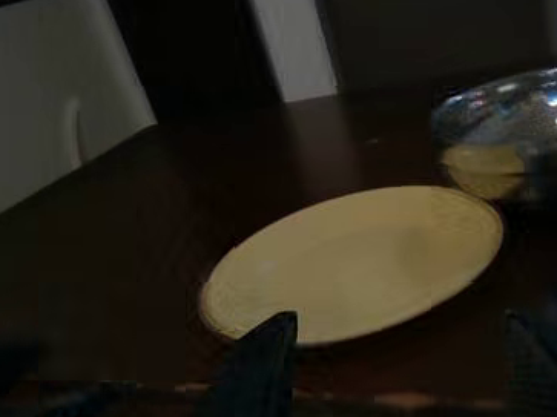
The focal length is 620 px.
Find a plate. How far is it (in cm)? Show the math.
Pixel: (358, 264)
Edge pixels: (199, 309), (502, 223)
Apparent size = sqrt((502 - 199)**2 + (309 - 223)**2) = 315 px
Actual size ~ 20.1 cm
Depth = focal length * actual size / apparent size = 620 * 20.1 / 315 = 39.6 cm
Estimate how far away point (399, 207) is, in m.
0.46
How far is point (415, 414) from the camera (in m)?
0.29
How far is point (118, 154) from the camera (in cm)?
97.5
